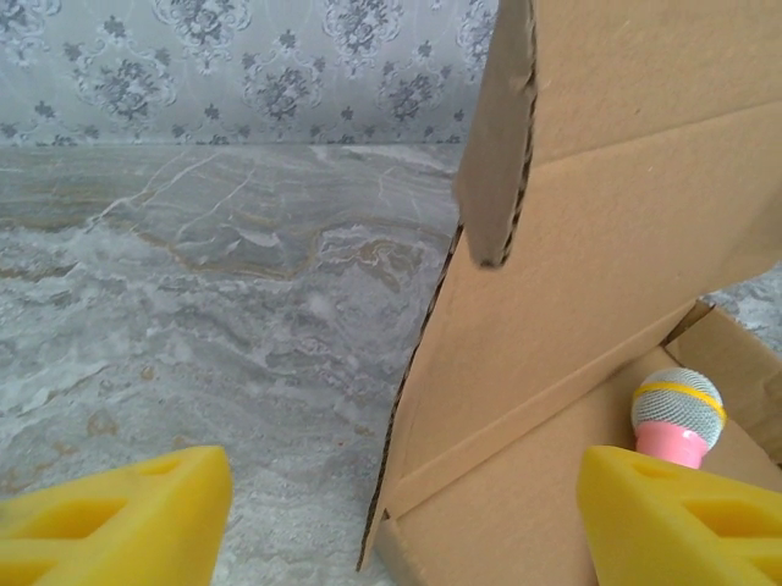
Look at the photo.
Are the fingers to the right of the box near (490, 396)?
No
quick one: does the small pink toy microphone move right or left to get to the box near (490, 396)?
Left
